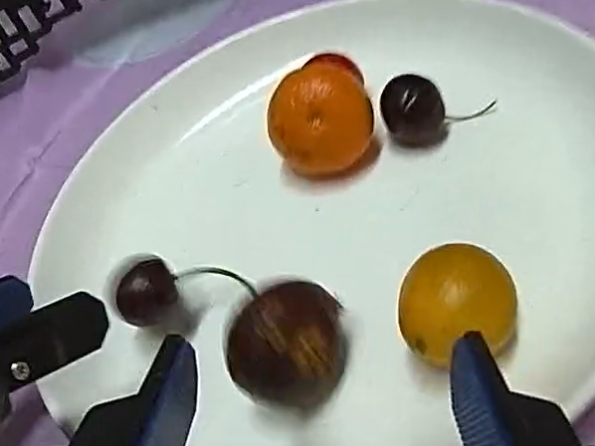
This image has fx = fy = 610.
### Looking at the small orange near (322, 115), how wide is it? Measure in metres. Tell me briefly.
The small orange near (322, 115): about 0.044 m.

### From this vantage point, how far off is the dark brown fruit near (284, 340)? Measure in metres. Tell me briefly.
Maybe 0.172 m.

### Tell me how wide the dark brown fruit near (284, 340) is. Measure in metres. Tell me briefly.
Looks like 0.036 m.

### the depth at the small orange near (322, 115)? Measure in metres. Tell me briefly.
Roughly 0.243 m.

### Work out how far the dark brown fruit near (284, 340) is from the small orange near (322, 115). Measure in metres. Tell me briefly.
Straight line: 0.103 m.

